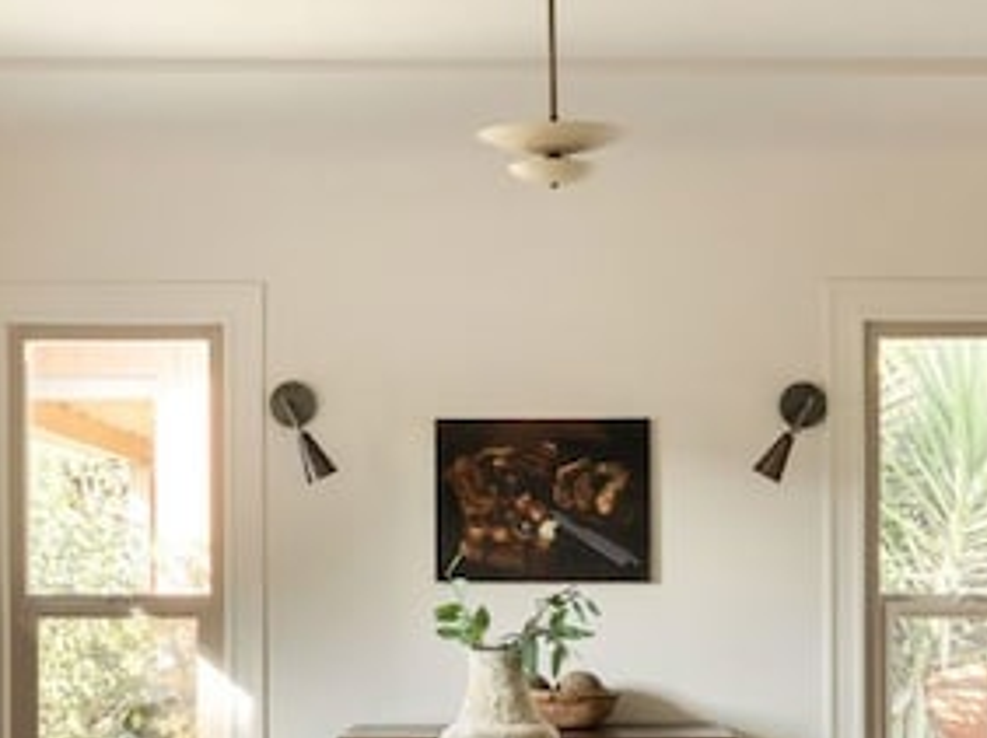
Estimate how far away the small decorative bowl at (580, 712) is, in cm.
617.6
